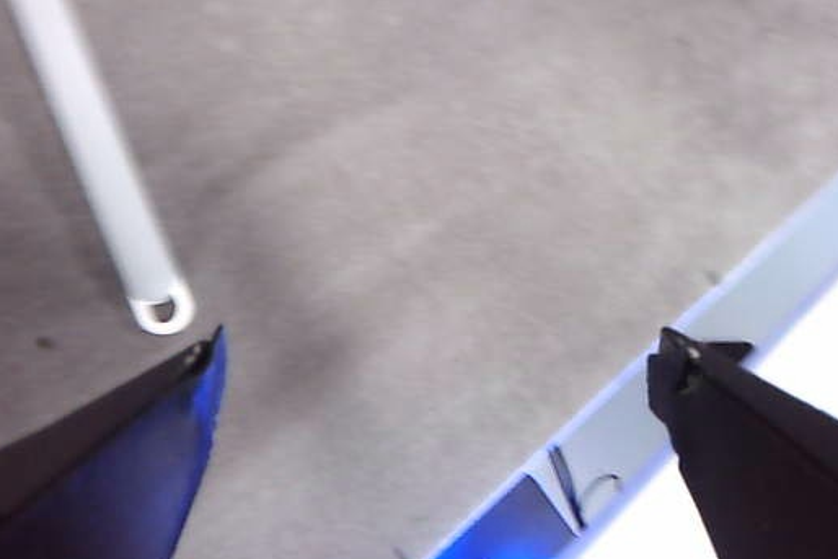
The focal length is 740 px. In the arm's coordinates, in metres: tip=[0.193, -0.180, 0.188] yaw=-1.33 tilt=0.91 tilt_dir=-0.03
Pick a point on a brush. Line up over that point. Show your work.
Brush: pixel (79, 139)
Where the gripper would land: (290, 496)
Error right in the picture: about -0.099 m
Error up in the picture: about 0.126 m
Picture right, in the arm's axes = (cos(yaw), sin(yaw)) = (cos(-1.33), sin(-1.33)) = (0.238, -0.971)
Picture up, in the arm's axes = (-sin(yaw), cos(yaw)) = (0.971, 0.238)
Move = error right * picture right + error up * picture up = -0.099 * (0.238, -0.971) + 0.126 * (0.971, 0.238) = (0.099, 0.126) m
Goal = tip + move = (0.193, -0.180) + (0.099, 0.126) = (0.292, -0.054) m
Length of the move = sqrt(0.099^2 + 0.126^2) = 0.160 m
Lined up to begin with (within 0.02 m)? 0.160 >= 0.02, so no
